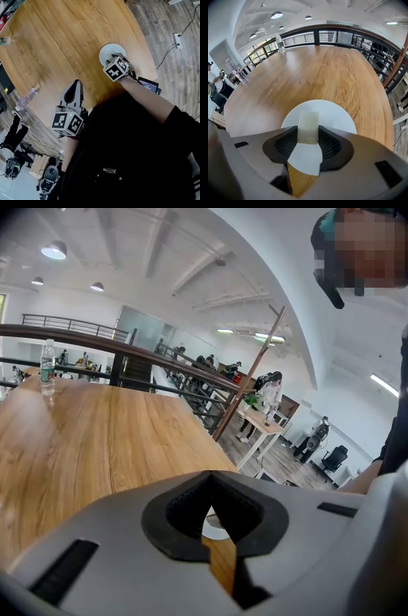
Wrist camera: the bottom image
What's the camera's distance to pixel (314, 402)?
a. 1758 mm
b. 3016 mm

b

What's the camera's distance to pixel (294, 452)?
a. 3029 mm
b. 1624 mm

a

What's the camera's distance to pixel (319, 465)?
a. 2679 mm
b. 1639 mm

a

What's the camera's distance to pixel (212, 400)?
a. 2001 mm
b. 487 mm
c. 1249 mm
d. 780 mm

c

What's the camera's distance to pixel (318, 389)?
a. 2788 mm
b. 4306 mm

a

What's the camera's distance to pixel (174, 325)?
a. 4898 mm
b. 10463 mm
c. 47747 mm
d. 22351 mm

a

